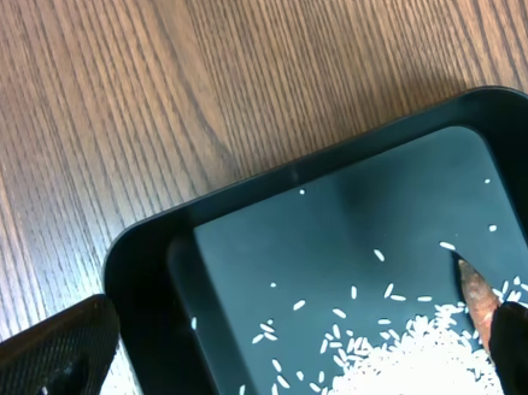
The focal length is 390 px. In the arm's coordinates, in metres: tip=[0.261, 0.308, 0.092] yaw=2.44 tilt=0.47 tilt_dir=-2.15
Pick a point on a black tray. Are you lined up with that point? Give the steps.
Black tray: pixel (317, 219)
Where the gripper would land: (316, 251)
Error right in the picture ≈ 0.001 m
Error up in the picture ≈ 0.016 m
Picture right, in the arm's axes = (cos(yaw), sin(yaw)) = (cos(2.44), sin(2.44)) = (-0.764, 0.645)
Picture up, in the arm's axes = (-sin(yaw), cos(yaw)) = (-0.645, -0.764)
Move = error right · picture right + error up · picture up = 0.001 · (-0.764, 0.645) + 0.016 · (-0.645, -0.764) = (-0.011, -0.012) m
Target = tip + move = (0.261, 0.308) + (-0.011, -0.012) = (0.250, 0.296) m
Distance to move = √((-0.011)² + (-0.012)²) = 0.016 m
Lined up (within 0.02 m)? 0.016 < 0.02, so yes
